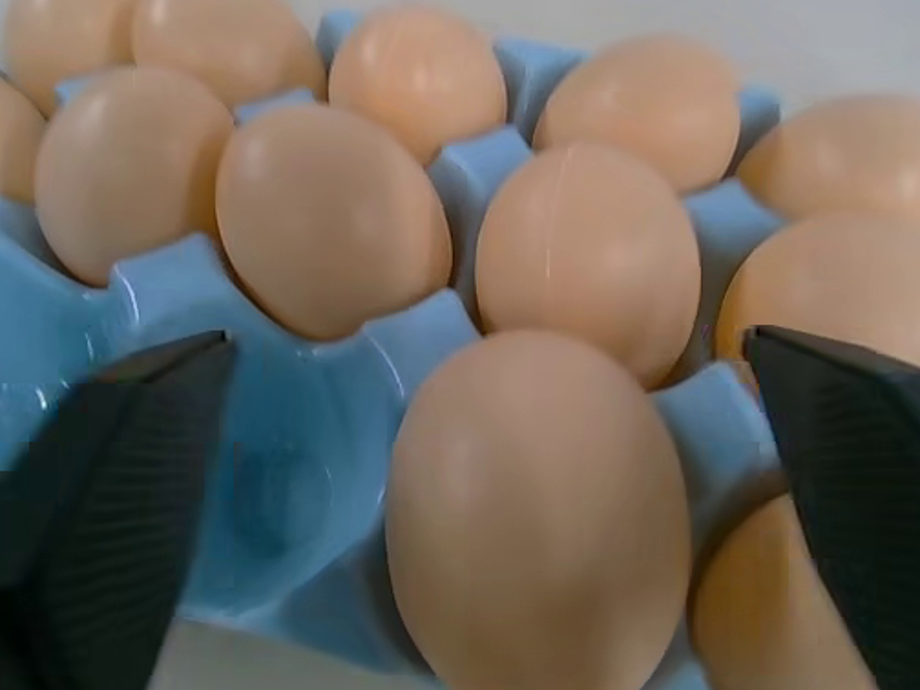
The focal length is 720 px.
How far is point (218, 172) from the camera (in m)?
0.137
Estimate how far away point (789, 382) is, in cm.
8.7
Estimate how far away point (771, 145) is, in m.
0.165
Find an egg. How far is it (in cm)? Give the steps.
Pixel: (537, 522)
Edges: (386, 529), (689, 529)
Size in pixels = 689 − 386 = 303 px
Real size ≈ 4.0 cm
Depth = focal length × real size ÷ size in pixels = 720 × 4.0 ÷ 303 = 9.5 cm
